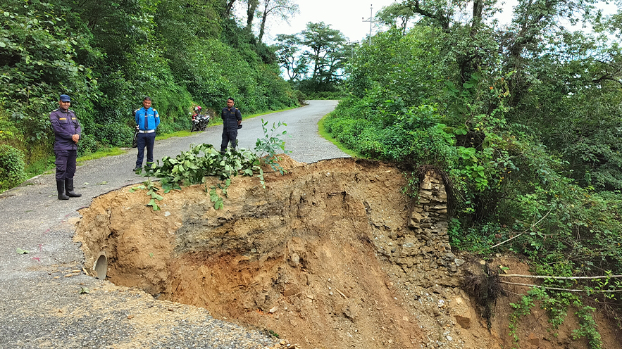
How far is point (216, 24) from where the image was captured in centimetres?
2414

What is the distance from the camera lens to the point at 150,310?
3549 mm

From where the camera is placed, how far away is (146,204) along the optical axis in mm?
5819

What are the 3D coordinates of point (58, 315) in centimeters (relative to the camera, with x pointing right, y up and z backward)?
(-226, -125, -327)

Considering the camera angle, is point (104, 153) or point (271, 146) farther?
point (104, 153)

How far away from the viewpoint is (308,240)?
7.44 m

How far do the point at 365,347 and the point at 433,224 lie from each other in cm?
290

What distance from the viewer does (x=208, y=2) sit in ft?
80.4

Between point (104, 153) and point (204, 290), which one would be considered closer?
point (204, 290)

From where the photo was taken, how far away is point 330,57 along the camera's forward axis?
46108 millimetres

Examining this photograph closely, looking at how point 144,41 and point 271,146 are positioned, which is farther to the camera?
point 144,41

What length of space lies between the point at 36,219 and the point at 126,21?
765 centimetres

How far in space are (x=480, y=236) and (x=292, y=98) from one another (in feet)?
94.3

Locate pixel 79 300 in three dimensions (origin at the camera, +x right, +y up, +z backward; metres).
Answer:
(-2.26, -1.21, -3.57)

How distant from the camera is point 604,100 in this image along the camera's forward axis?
402 inches

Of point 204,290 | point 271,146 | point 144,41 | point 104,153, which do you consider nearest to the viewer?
point 204,290

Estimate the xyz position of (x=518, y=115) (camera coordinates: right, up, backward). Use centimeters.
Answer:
(586, 170, -1016)

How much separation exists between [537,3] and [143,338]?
10999 mm

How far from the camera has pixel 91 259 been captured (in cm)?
463

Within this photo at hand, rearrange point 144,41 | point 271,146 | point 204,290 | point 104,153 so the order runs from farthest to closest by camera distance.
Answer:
1. point 144,41
2. point 104,153
3. point 271,146
4. point 204,290

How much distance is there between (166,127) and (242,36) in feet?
69.0

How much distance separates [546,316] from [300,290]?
5179 millimetres

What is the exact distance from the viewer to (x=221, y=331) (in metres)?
3.37
